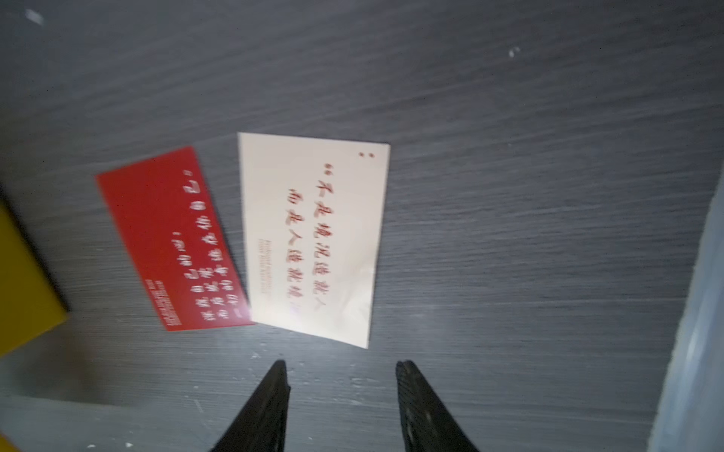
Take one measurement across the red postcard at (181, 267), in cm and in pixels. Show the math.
Real size ≈ 13.9 cm
Edges: (143, 161), (204, 328)
Apparent size = √((204 - 143)² + (328 - 161)²) = 178 px
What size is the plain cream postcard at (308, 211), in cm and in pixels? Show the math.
Real size ≈ 13.9 cm
Edges: (299, 331), (314, 138)
Apparent size = √((314 - 299)² + (331 - 138)²) = 194 px
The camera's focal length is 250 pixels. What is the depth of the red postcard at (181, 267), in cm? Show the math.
Depth = focal length × real size / apparent size = 250 × 13.9 / 178 = 19.5 cm
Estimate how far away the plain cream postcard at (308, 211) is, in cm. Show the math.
Depth = focal length × real size / apparent size = 250 × 13.9 / 194 = 17.9 cm
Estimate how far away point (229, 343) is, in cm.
22.8
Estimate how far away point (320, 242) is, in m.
0.180
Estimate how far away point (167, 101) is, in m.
0.174
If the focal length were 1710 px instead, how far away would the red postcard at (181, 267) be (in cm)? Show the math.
Depth = focal length × real size / apparent size = 1710 × 13.9 / 178 = 133.5 cm
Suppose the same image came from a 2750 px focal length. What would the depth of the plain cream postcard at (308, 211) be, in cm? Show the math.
Depth = focal length × real size / apparent size = 2750 × 13.9 / 194 = 197.0 cm
